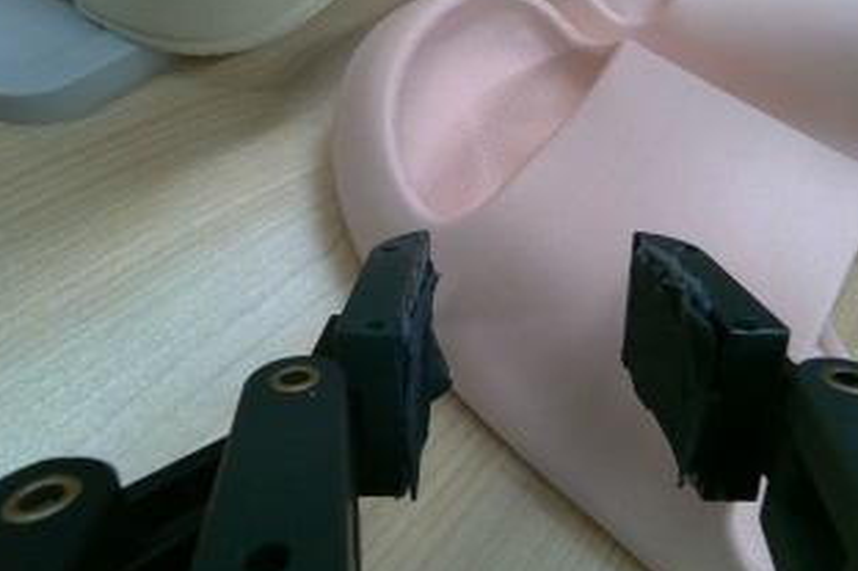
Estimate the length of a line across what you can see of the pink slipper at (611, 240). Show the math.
Actual size ≈ 10.5 cm
Opposite edges: (507, 436), (696, 81)
Size in pixels = √((696 − 507)² + (436 − 81)²) = 402 px
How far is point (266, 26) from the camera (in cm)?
15.8
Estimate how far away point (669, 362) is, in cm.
9.0
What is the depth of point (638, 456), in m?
0.133
